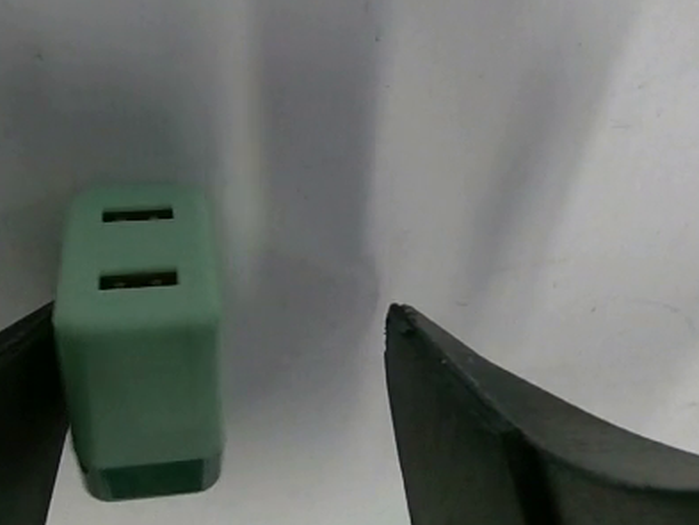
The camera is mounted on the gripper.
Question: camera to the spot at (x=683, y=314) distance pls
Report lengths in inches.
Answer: about 7.7 in

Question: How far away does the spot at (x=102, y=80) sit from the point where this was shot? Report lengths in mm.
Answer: about 113 mm

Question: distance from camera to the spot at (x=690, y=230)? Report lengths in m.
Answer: about 0.175 m

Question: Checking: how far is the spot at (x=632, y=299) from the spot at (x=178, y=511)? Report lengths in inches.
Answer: about 5.5 in

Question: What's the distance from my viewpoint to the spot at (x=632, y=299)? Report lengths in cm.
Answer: about 18.7 cm

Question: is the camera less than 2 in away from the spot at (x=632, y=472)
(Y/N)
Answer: N

